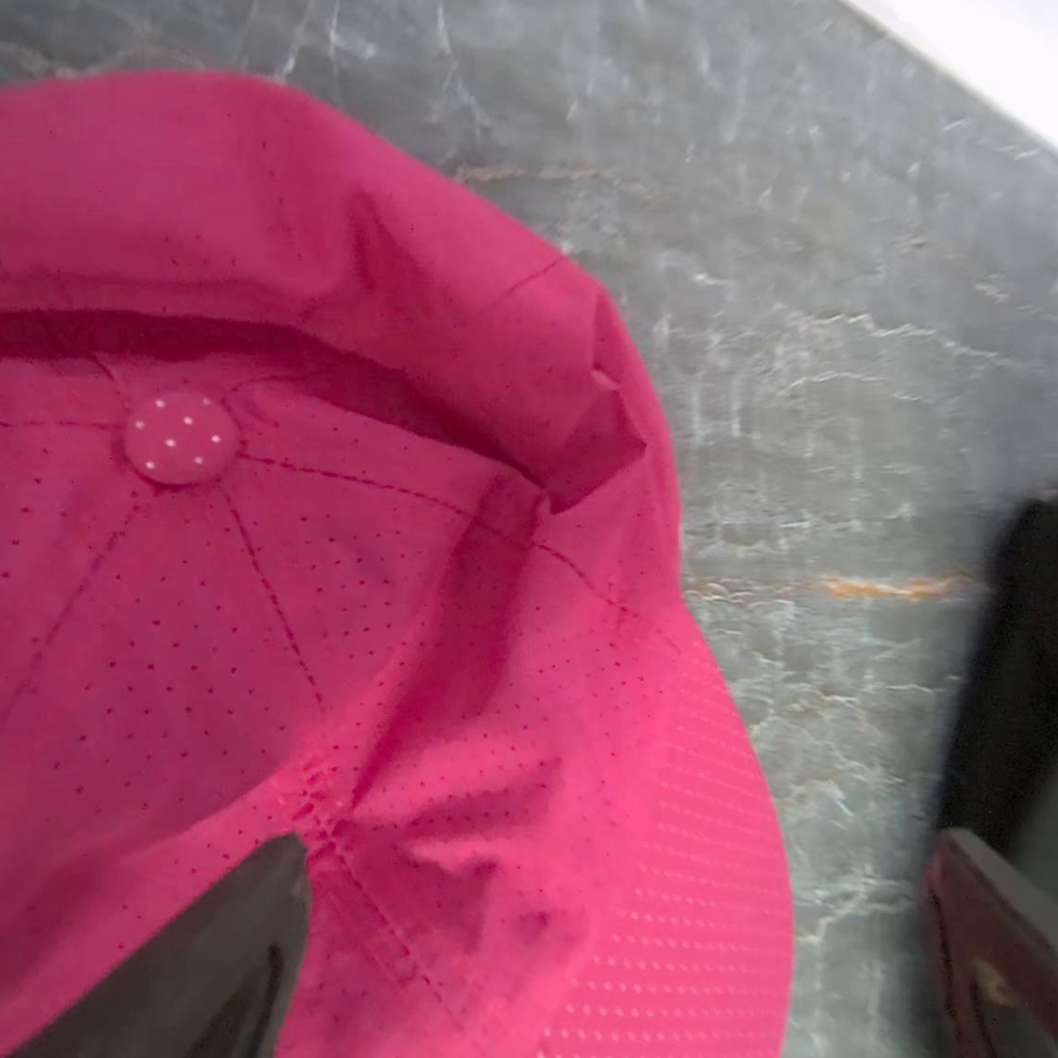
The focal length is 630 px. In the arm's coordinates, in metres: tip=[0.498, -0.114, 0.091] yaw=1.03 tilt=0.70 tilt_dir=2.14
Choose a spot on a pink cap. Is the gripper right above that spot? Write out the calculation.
Pink cap: at (187, 478)
Spot straight below the gripper: (538, 801)
Error right in the picture ≈ -0.065 m
Error up in the picture ≈ 0.058 m
Picture right, in the arm's axes = (cos(yaw), sin(yaw)) = (cos(1.03), sin(1.03)) = (0.515, 0.857)
Picture up, in the arm's axes = (-sin(yaw), cos(yaw)) = (-0.857, 0.515)
Move = error right × picture right + error up × picture up = -0.065 × (0.515, 0.857) + 0.058 × (-0.857, 0.515) = (-0.083, -0.026) m
Goal = tip + move = (0.498, -0.114) + (-0.083, -0.026) = (0.415, -0.140) m
Distance to move = √((-0.083)² + (-0.026)²) = 0.087 m
Lined up (within 0.02 m)? 0.087 ≥ 0.02, so no
